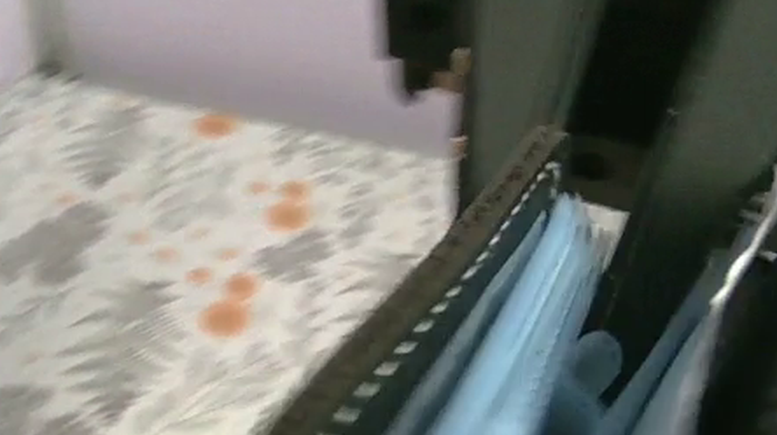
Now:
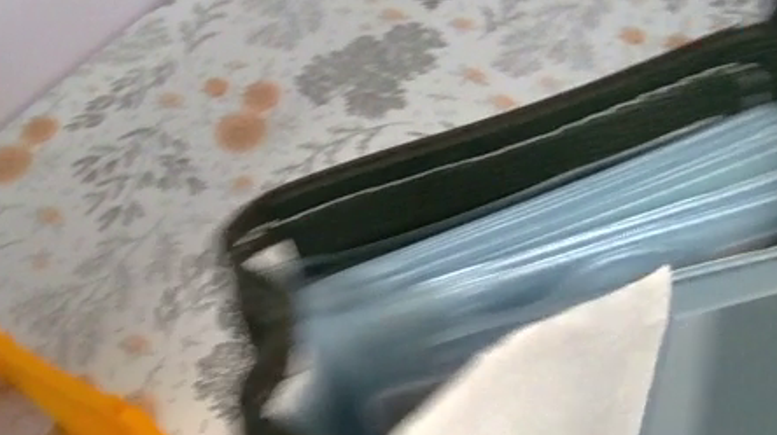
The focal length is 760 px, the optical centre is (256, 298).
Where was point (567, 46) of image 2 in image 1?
[210, 201]
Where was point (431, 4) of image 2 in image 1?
[97, 185]
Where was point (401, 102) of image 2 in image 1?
[82, 267]
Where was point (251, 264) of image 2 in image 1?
moved
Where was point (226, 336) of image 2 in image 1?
out of view
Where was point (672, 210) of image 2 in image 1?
moved
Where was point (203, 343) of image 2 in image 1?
out of view
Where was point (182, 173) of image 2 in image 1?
out of view
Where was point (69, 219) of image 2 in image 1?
out of view
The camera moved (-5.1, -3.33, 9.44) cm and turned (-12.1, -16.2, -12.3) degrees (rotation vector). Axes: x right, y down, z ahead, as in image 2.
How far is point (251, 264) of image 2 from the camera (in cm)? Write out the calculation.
Match in image 1: it moved, so can't triangulate
Depth by eye: about 8.6 cm
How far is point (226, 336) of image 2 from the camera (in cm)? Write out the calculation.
Match in image 1: out of view, so can't triangulate
Depth by eye: about 48.0 cm
